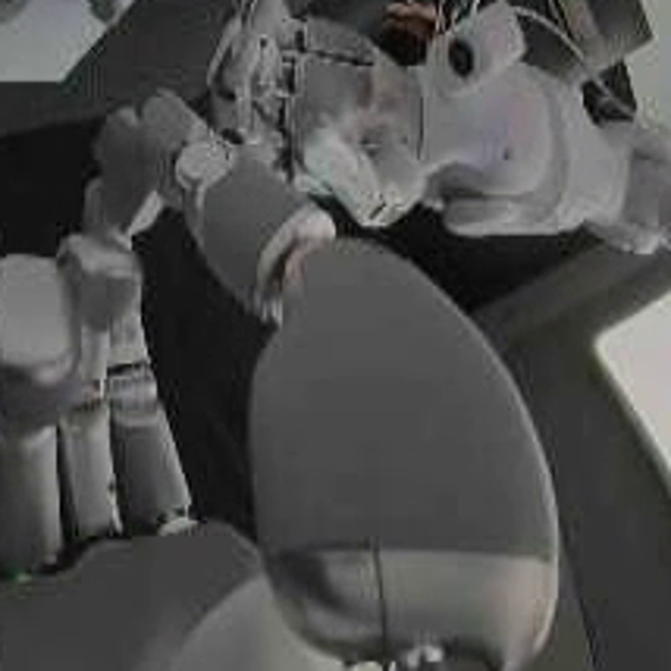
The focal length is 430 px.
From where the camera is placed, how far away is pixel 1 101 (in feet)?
0.750

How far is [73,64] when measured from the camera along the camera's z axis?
10.45 inches

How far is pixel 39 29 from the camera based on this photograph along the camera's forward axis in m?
0.191

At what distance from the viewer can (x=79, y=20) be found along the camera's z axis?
0.719ft

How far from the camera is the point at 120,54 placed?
1.075 feet

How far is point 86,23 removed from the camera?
0.228 m

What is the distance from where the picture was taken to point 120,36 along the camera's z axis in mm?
292
